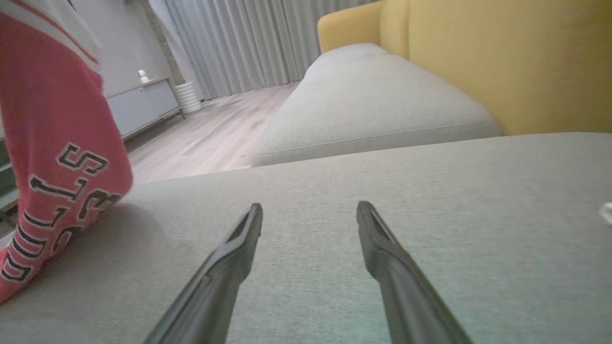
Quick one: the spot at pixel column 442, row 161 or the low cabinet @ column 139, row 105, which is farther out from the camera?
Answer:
low cabinet @ column 139, row 105
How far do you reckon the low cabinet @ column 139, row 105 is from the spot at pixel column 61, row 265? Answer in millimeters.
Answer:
2542
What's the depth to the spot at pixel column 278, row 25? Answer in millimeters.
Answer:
3080
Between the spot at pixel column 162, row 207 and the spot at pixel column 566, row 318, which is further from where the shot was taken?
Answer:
spot at pixel column 162, row 207
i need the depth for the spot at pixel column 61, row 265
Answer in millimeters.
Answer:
259
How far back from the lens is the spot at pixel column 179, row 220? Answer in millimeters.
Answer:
282
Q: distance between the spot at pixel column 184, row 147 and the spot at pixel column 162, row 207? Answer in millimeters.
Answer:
1784
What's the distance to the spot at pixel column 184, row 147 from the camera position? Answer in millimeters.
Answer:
1885
